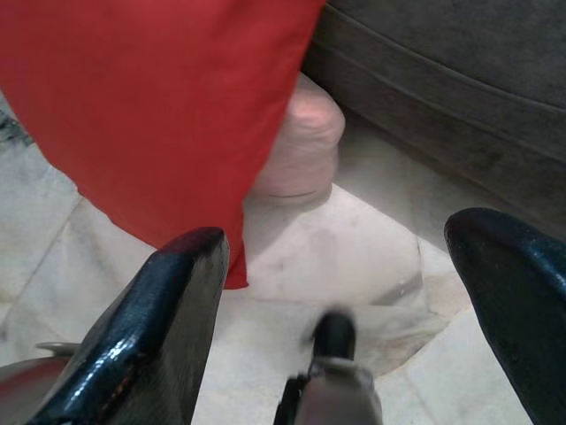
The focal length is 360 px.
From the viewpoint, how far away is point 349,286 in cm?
63.0

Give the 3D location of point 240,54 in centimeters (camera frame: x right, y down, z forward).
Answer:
(-2.7, -10.0, 23.1)

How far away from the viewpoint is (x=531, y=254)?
0.067 m

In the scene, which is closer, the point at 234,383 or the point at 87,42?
the point at 87,42

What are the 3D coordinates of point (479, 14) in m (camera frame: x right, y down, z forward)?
(0.126, -0.123, 0.225)

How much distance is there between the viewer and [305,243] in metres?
0.643

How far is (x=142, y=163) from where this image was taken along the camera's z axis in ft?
1.127

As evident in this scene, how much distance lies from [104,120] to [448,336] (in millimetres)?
611

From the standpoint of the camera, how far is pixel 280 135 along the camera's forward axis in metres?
0.348

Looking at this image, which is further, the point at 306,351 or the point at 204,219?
the point at 306,351

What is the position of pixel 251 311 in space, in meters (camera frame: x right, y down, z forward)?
(-0.056, 0.188, 0.647)

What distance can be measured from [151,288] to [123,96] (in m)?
0.265

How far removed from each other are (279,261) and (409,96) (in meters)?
0.414

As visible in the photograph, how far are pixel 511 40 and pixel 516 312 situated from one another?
0.223 m

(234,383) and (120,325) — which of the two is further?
(234,383)

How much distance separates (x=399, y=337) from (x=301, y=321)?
0.173 meters

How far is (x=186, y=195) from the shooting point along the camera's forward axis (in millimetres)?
349

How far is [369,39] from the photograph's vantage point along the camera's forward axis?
0.268m

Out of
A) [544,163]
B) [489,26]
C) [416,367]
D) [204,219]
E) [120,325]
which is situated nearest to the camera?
[120,325]

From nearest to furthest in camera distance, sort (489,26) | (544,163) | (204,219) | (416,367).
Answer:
(489,26) → (544,163) → (204,219) → (416,367)

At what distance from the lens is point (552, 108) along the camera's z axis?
0.789ft

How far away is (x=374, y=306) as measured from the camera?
2.046 feet

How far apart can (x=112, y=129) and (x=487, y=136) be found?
32.4cm
